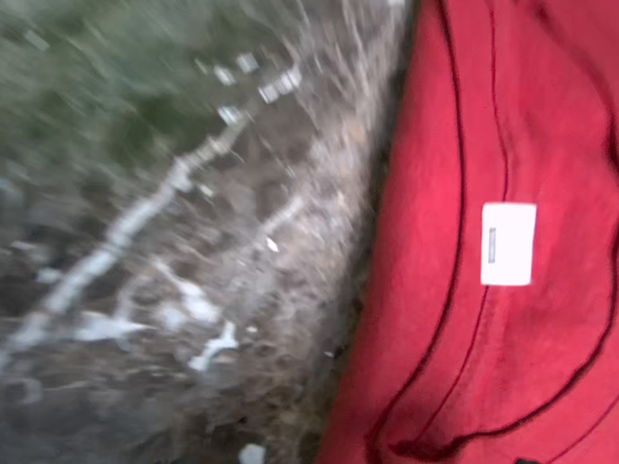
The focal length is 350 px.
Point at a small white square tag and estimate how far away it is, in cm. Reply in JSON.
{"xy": [509, 219], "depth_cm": 11.8}
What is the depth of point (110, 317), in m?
0.11
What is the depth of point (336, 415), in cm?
11.3
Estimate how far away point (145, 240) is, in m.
0.12
